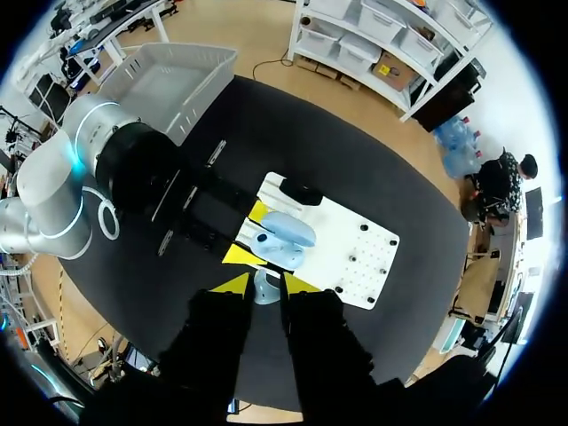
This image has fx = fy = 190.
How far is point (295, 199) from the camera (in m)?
0.294
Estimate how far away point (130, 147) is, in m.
0.091
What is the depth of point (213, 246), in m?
0.157
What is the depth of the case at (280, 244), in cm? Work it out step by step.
True span ≈ 4.2 cm
Edges: (272, 262), (295, 217)
Apparent span = sqrt((295 - 272)^2 + (262 - 217)^2) = 51 px
Depth = focal length * true span / apparent span = 190 * 4.2 / 51 = 15.6 cm
